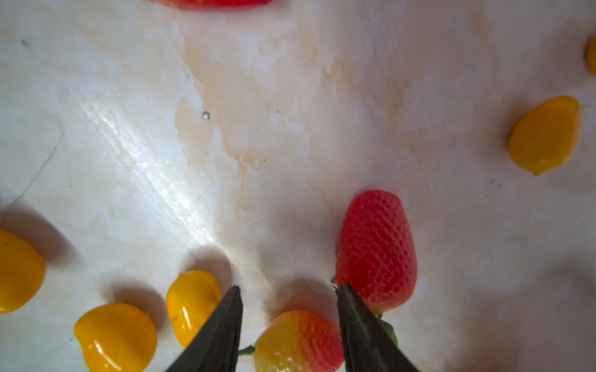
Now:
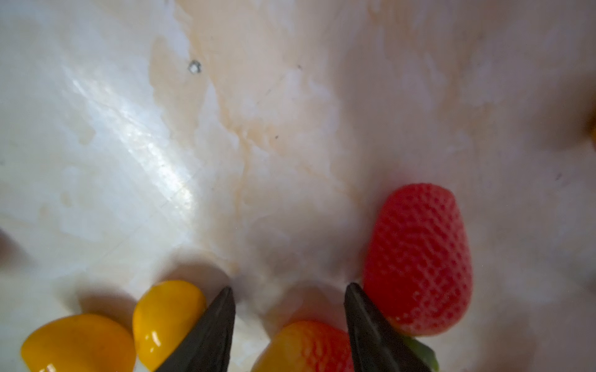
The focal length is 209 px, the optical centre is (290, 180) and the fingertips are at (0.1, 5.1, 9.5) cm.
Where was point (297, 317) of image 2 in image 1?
[291, 304]
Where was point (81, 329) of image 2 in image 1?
[118, 313]
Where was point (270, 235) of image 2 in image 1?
[263, 235]
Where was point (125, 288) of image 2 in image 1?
[150, 281]
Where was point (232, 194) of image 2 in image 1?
[233, 204]
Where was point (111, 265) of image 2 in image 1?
[141, 263]
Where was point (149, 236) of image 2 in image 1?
[171, 238]
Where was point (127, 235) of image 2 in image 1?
[154, 238]
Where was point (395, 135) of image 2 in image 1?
[353, 154]
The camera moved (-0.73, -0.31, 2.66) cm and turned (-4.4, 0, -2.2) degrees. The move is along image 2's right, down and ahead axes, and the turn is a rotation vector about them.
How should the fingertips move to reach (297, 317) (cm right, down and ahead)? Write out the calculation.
In image 1: (291, 304)
Lens distortion: small
Without the rotation = (291, 304) rotated by (4.4, 0, 2.2) degrees = (287, 283)
Shift in y = 283 - 317 = -34 px
Pixels from centre = 283 - 180 = 103 px
Depth = (focal length * move down - pixels from centre * move ahead) / shift = (209 * (-0.31) - 103 * 2.66) / (-34) = (-64.79 - 273.98) / (-34) = -338.77 / (-34) = 10.0 cm
Right of the camera ≈ 0.3 cm
Down from the camera ≈ 6.1 cm
From the fingertips = (right, down, depth) - fingertips = (0.3, 6.1, 10.0) - (0.1, 5.1, 9.5) = (0.2, 1.0, 0.5) cm
Is that point where the fingertips would close? maybe
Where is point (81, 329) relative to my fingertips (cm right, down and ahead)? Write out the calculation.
In image 1: (118, 313)
Lens distortion: small
Without the rotation = (118, 313) rotated by (4.4, 0, 2.2) degrees = (121, 285)
Shift in y = 285 - 329 = -44 px
Pixels from centre = 285 - 180 = 105 px
Depth = (focal length * move down - pixels from centre * move ahead) / shift = (209 * (-0.31) - 105 * 2.66) / (-44) = (-64.79 - 279.3) / (-44) = -344.09 / (-44) = 7.8 cm
Right of the camera ≈ -7.9 cm
Down from the camera ≈ 5.2 cm
From the fingertips = (right, down, depth) - fingertips = (-7.9, 5.2, 7.8) - (0.1, 5.1, 9.5) = (-8.0, 0.1, -1.7) cm
Is that point where the fingertips would close? no
